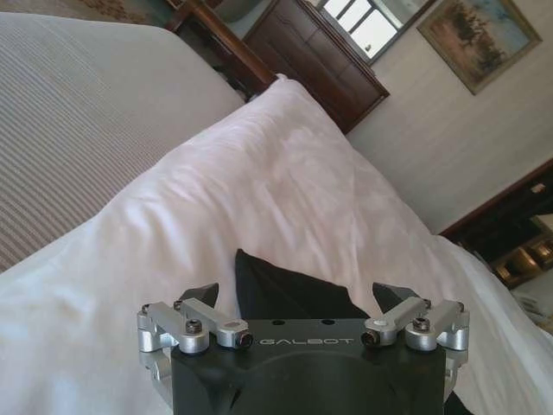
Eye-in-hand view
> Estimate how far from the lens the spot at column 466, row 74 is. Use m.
2.97 metres
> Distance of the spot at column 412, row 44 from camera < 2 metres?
nope
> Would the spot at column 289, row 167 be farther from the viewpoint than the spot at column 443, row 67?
nope
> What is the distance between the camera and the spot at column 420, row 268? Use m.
0.91 metres
